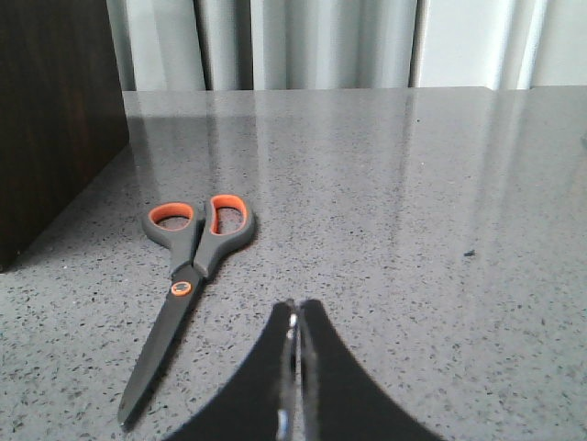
Depth comparison of the surface at <536, 230> and the surface at <350, 163>: the farther is the surface at <350, 163>.
Relative to the camera, the surface at <443, 358> sits at a depth of 21.4 cm.
The z-distance from the camera to the surface at <573, 413> is 18.7 cm.
The range from the camera to the surface at <205, 251> is 27.9 cm.
